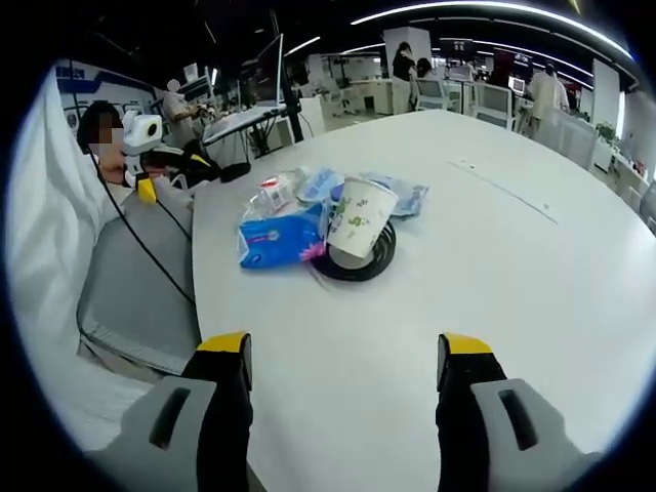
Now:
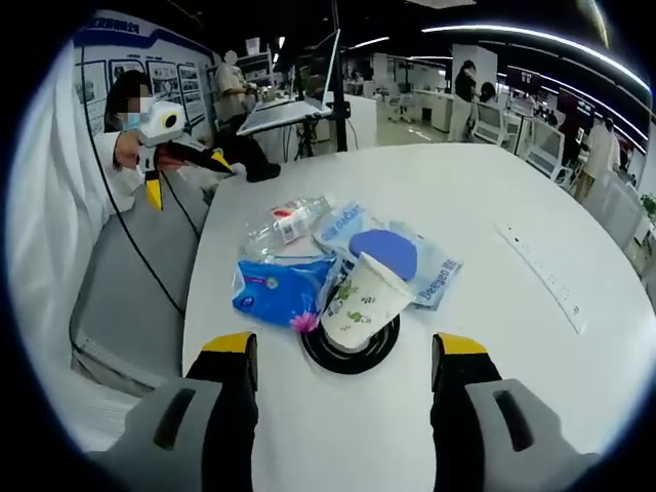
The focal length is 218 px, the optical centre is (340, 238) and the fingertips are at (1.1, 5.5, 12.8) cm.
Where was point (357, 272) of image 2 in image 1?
[346, 188]
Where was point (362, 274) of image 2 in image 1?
[351, 187]
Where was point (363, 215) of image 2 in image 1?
[336, 175]
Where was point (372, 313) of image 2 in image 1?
[369, 214]
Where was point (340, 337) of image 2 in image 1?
[348, 246]
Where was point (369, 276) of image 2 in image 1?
[357, 185]
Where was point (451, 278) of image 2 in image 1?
[423, 194]
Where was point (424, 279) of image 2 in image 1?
[401, 200]
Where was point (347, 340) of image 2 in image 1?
[354, 247]
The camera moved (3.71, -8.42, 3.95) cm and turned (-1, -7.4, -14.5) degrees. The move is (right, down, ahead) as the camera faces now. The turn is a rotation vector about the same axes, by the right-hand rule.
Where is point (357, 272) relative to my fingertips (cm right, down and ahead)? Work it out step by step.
Match in image 1: (346, 188)
Lens distortion: small
Without the rotation = (346, 188) rotated by (1, 7.4, 14.5) degrees = (387, 190)
Parallax in y = 190 - 272 = -82 px
Pixels from centre = 190 - 238 = -48 px
Depth = (focal length × move down - pixels from centre × move ahead) / parallax = (218 × (-8.42) - (-48) × 3.95) / (-82) = (-1835.56 - (-189.6)) / (-82) = -1645.96 / (-82) = 20.1 cm
Right of the camera = (x - centre x) × depth / focal length = (357 - 340) × 20.1 / 218 = 1.6 cm
Down from the camera = (y - centre y) × depth / focal length = (272 - 238) × 20.1 / 218 = 3.1 cm
From the fingertips = (right, down, depth) - fingertips = (1.6, 3.1, 20.1) - (1.1, 5.5, 12.8) = (0.5, -2.4, 7.3) cm
If I closed now, would that point be between the fingertips? no
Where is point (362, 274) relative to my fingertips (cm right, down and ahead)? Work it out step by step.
Match in image 1: (351, 187)
Lens distortion: small
Without the rotation = (351, 187) rotated by (1, 7.4, 14.5) degrees = (393, 190)
Parallax in y = 190 - 274 = -84 px
Pixels from centre = 190 - 238 = -48 px
Depth = (focal length × move down - pixels from centre × move ahead) / parallax = (218 × (-8.42) - (-48) × 3.95) / (-84) = (-1835.56 - (-189.6)) / (-84) = -1645.96 / (-84) = 19.6 cm
Right of the camera = (x - centre x) × depth / focal length = (362 - 340) × 19.6 / 218 = 2.0 cm
Down from the camera = (y - centre y) × depth / focal length = (274 - 238) × 19.6 / 218 = 3.2 cm
From the fingertips = (right, down, depth) - fingertips = (2.0, 3.2, 19.6) - (1.1, 5.5, 12.8) = (0.9, -2.3, 6.8) cm
If I closed now, would that point be between the fingertips? no
